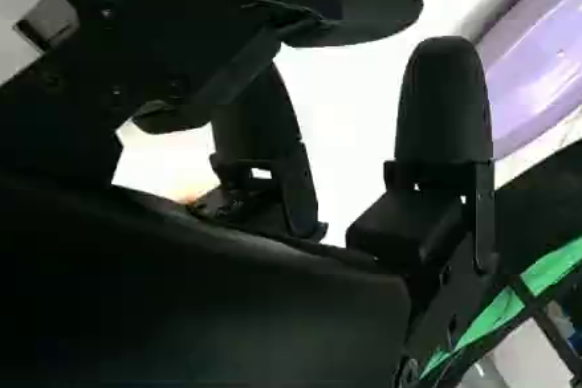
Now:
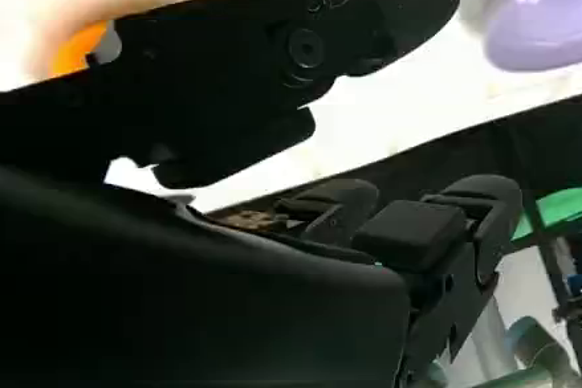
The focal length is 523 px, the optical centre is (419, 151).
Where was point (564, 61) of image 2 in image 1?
[512, 147]
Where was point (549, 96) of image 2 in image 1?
[505, 176]
